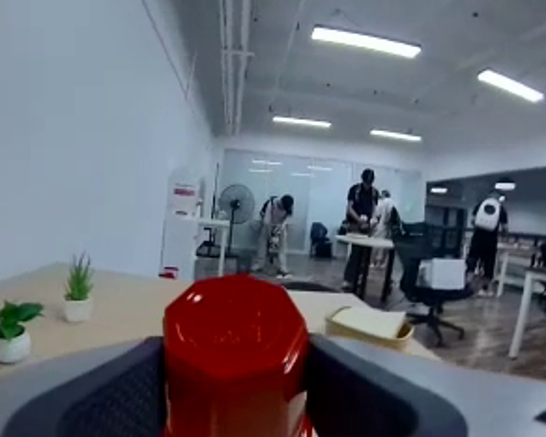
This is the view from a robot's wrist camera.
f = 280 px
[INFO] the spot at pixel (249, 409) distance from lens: 8 cm
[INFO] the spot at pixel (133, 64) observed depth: 132 cm
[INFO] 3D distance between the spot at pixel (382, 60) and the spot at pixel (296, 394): 488 cm
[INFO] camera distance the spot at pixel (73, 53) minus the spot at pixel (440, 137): -444 cm
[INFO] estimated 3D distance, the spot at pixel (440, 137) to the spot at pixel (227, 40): 459 cm
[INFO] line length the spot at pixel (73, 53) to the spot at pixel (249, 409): 117 cm
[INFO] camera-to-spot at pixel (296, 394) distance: 9 cm
